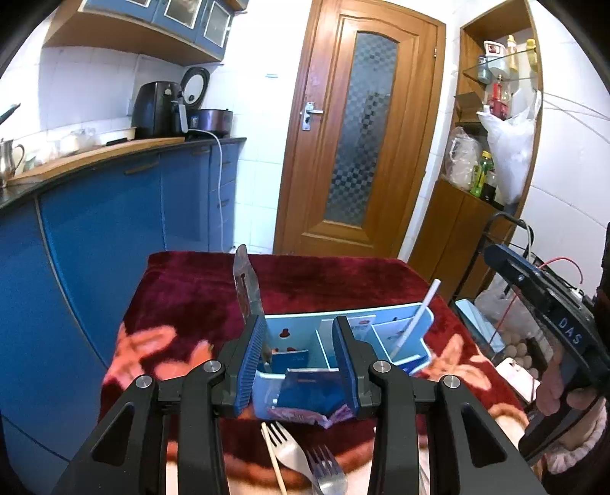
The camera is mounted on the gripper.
In terms of distance to the camera, between pixel (390, 98) and the white stick @ (416, 316) the larger belongs to pixel (390, 98).
Relative to the camera, the thin wooden chopstick @ (273, 457) sits at a depth of 6.3 inches.
The distance between the lens and the light blue divided organizer @ (301, 331) is 8.5 inches.
The scene depth at the metal blade @ (246, 282) is 6.7 inches.
Compared with the purple wrapper @ (305, 415), pixel (105, 321) is farther from the lens by 12.9 inches.
